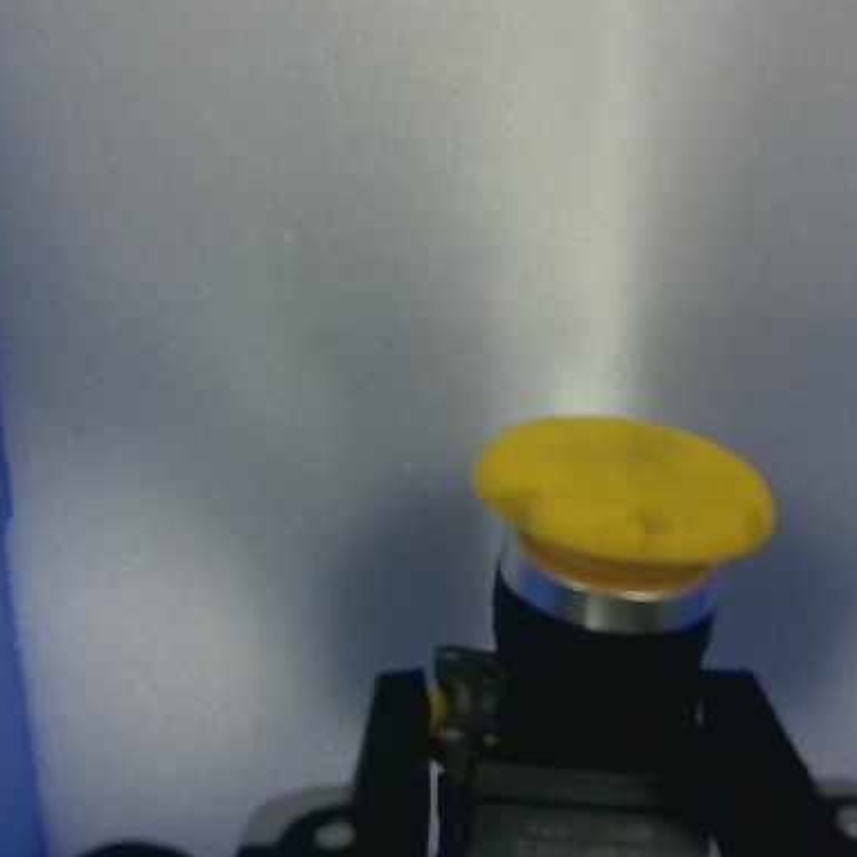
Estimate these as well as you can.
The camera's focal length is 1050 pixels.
### When pixel columns are numbered from the left, which object has the smaller column index, the yellow button @ column 614, row 499 or the foam?
Options: the foam | the yellow button
the foam

### In a horizontally mirrored copy of this shot, the foam sits on which side of the yellow button @ column 614, row 499, left or right?
Options: right | left
right

